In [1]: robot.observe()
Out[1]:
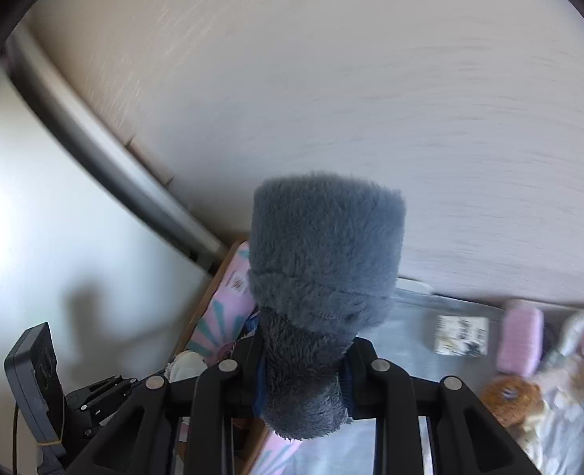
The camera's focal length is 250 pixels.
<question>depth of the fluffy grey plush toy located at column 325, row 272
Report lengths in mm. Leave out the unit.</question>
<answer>74</answer>
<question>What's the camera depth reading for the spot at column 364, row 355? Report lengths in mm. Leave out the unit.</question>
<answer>77</answer>
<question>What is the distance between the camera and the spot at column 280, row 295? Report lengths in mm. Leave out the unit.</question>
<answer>78</answer>
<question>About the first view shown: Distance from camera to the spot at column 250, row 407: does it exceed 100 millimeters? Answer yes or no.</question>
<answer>no</answer>
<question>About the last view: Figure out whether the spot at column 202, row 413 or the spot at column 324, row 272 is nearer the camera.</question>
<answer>spot at column 202, row 413</answer>
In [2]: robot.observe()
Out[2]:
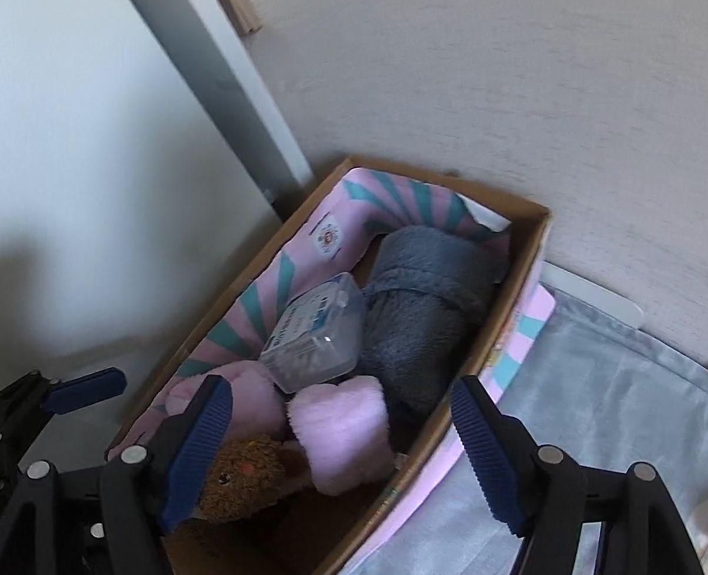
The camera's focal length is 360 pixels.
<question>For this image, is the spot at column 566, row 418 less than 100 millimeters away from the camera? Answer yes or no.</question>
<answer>no</answer>
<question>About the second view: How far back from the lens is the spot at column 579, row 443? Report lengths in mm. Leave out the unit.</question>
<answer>191</answer>
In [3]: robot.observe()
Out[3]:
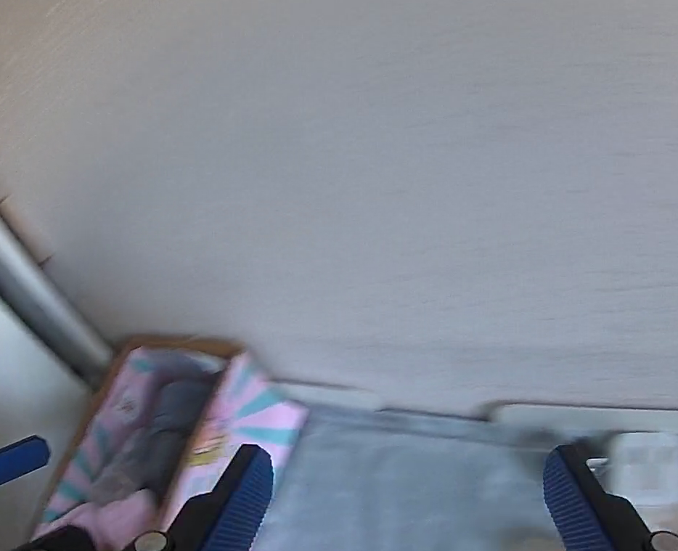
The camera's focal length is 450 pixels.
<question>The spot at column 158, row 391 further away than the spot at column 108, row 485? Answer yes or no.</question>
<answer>yes</answer>
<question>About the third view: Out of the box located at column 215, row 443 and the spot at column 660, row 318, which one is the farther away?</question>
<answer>box located at column 215, row 443</answer>
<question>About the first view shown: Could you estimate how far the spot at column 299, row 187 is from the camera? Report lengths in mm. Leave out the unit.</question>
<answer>79</answer>
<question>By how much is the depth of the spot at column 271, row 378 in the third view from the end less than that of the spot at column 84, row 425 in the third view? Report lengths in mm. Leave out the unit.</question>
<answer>254</answer>
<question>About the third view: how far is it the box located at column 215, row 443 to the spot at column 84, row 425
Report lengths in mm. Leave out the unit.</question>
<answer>143</answer>
